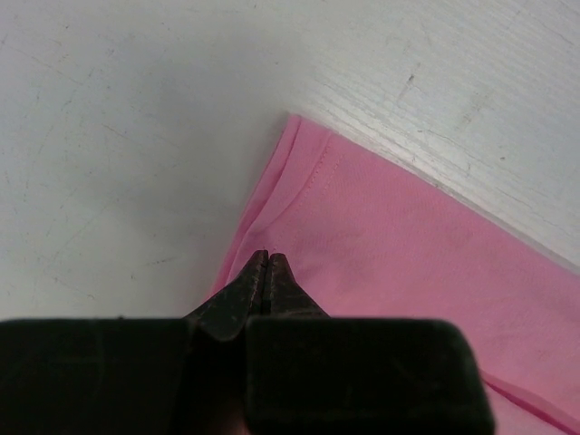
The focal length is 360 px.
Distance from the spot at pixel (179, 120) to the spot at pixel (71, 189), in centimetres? About 6.3 centimetres, straight-line.
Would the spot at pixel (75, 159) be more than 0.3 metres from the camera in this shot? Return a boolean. false
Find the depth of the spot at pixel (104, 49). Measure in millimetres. Looks like 148 millimetres.
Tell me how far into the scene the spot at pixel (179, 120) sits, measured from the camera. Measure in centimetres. About 15.6 centimetres.
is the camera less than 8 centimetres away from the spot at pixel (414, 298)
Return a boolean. false
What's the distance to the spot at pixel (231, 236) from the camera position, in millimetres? Close to 172 millimetres.
